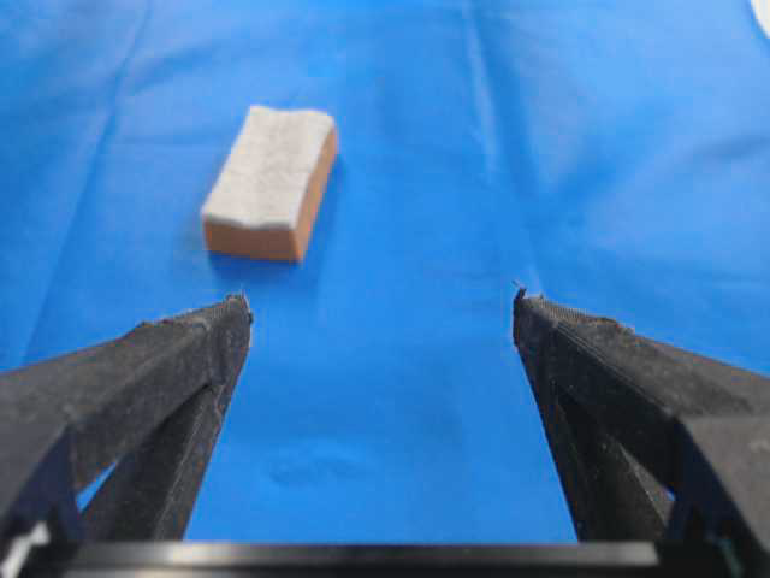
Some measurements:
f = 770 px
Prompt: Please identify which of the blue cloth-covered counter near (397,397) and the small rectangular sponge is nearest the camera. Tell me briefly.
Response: The blue cloth-covered counter, it seems.

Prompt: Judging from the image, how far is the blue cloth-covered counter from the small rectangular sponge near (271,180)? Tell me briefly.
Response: Somewhere around 15.6 cm.

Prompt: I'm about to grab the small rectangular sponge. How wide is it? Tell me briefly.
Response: About 6.2 cm across.

